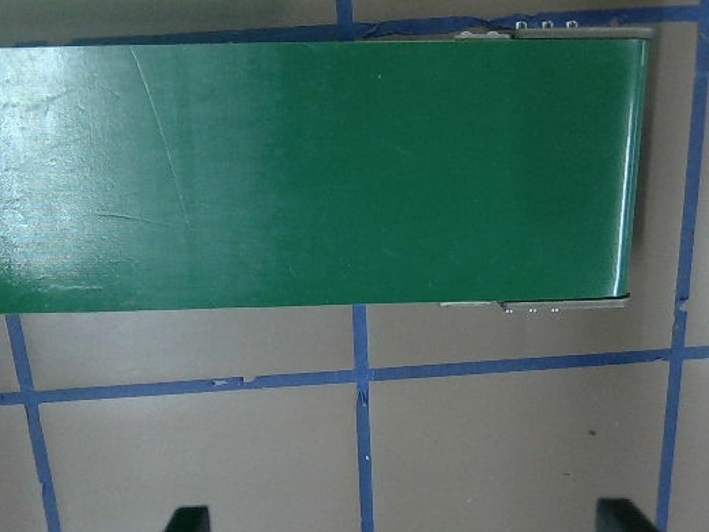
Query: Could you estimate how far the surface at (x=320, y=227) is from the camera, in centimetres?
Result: Around 37.1 cm.
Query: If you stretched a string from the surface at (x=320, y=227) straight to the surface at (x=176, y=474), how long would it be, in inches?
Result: Around 9.6 in.
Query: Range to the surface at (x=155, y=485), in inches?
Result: Around 19.0 in.
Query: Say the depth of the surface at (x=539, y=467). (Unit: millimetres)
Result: Around 493 mm.
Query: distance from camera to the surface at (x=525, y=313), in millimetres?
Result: Around 463 mm.
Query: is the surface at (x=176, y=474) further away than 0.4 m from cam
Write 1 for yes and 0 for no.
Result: 1
